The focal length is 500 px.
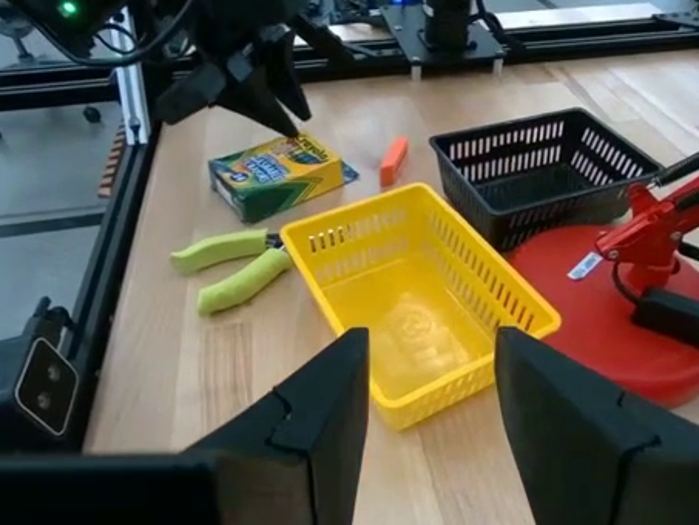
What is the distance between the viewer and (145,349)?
343 mm

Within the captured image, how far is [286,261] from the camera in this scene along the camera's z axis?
14.96 inches

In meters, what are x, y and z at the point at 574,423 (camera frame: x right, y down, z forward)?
(0.032, 0.023, 0.068)

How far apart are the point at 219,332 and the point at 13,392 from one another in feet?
0.394

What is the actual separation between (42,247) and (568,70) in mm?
1679

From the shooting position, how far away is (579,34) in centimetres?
67.4

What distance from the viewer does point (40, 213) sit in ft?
6.014

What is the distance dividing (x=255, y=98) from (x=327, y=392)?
1.258 ft

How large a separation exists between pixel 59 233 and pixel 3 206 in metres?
0.308

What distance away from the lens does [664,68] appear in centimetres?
60.8

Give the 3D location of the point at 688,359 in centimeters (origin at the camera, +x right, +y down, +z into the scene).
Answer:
(19.7, 5.6, 27.4)

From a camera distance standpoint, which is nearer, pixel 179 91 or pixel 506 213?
pixel 506 213

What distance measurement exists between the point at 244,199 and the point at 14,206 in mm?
1831

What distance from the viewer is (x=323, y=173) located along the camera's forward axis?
0.443 metres

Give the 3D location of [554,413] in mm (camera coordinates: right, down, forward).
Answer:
(31, 23, 74)

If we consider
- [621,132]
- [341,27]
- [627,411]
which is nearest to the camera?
[627,411]

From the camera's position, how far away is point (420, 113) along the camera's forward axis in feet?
1.807

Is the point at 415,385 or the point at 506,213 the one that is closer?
the point at 415,385

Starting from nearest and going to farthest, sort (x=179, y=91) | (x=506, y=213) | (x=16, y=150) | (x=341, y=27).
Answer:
(x=506, y=213) < (x=179, y=91) < (x=341, y=27) < (x=16, y=150)

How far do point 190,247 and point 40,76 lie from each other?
385 mm

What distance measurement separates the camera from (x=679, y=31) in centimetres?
65.0

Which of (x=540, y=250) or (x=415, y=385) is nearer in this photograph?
(x=415, y=385)

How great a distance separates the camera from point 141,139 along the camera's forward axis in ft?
1.736
